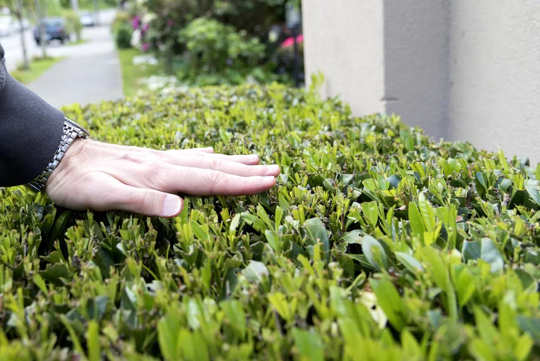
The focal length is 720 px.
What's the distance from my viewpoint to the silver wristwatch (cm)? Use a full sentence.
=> From the lens, the silver wristwatch is about 56.3cm away.
